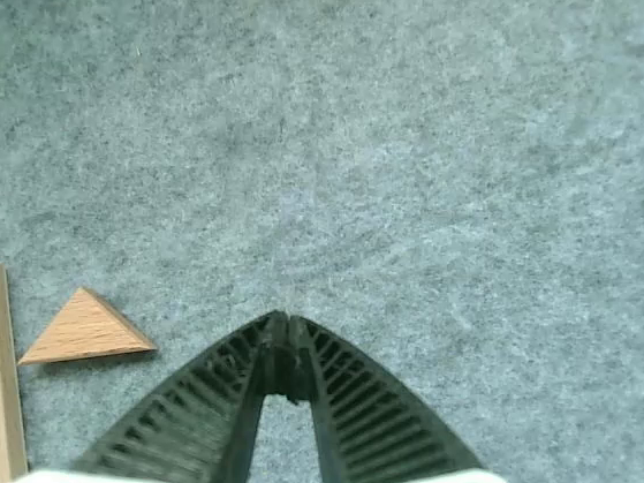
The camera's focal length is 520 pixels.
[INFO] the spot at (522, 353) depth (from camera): 169 millimeters.
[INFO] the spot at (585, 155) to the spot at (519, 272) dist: 48 millimeters.
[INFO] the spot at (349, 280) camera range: 182 millimeters.
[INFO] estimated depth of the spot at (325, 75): 200 millimeters.
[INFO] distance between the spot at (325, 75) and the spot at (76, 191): 107 millimeters.
